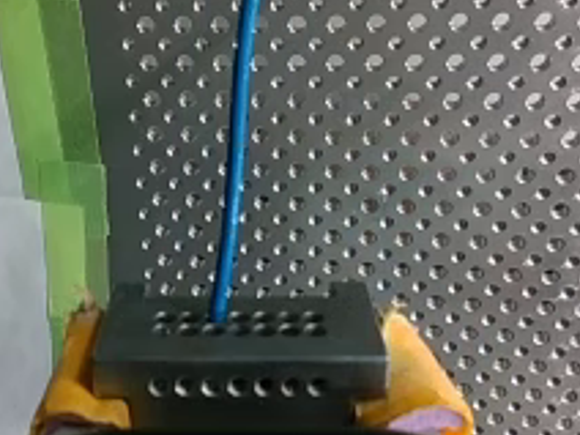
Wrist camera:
**Tell me the distance from the viewpoint to pixel 274,31.**
42.5 centimetres.

**What distance separates pixel 187,97 from pixel 274,31?**
6.1 centimetres.

**Is the camera more than 60 centimetres away from pixel 25,154?**
No.

**What's the depth of pixel 540,151 in this frame?**
44.2 centimetres.

**Find the depth of pixel 376,277.**
48.3 centimetres.

**Compute the depth of pixel 532,332 in camera coordinates.**
48.8 centimetres.

**In this picture, how far from the camera is pixel 187,97?**
44.8 centimetres.

**How far does the camera sit from pixel 551,83?**
42.7 centimetres.

